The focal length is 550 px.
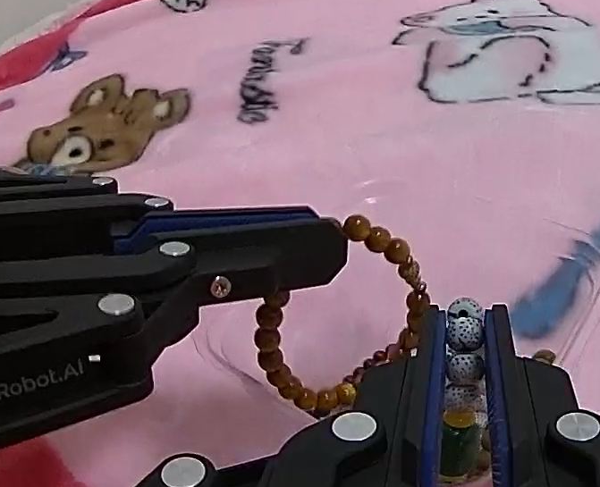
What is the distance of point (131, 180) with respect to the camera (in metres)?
0.36

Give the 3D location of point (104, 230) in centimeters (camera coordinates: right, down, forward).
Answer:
(-5.5, -0.3, 14.7)

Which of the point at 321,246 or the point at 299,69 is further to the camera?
the point at 299,69

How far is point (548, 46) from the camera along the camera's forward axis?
14.70 inches

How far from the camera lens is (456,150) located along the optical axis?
30.4 centimetres

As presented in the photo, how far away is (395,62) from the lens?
1.289 ft

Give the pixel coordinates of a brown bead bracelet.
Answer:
(406, 268)

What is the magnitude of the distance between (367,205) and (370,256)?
0.04 metres

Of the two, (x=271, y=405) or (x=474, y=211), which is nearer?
(x=271, y=405)

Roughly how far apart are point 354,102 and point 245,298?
26.5cm

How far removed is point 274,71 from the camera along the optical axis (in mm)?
422

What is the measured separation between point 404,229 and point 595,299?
0.10m

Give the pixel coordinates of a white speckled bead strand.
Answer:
(464, 339)

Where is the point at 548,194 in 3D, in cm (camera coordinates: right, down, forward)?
(12.6, -2.4, 26.0)

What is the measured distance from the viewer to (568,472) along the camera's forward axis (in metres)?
0.07

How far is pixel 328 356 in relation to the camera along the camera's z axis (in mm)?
222

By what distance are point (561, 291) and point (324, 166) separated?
15.5 cm

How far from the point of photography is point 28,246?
138mm
